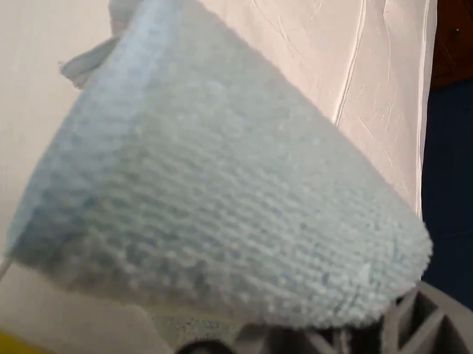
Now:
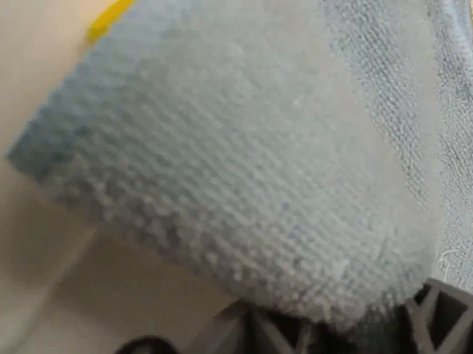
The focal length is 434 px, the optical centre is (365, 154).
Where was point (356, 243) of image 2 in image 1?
moved
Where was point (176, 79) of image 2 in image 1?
moved
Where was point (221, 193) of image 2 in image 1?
moved
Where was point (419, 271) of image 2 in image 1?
moved
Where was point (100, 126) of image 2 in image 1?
moved
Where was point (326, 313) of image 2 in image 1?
moved
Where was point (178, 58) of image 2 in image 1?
moved
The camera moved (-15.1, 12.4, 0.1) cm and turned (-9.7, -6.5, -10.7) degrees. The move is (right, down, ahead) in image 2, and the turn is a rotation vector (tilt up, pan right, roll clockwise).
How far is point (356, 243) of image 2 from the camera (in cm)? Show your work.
Same point in image 1: it moved, so can't triangulate
Depth ≈ 9.6 cm
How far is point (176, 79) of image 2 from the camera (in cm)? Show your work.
Same point in image 1: it moved, so can't triangulate
Depth ≈ 7.5 cm
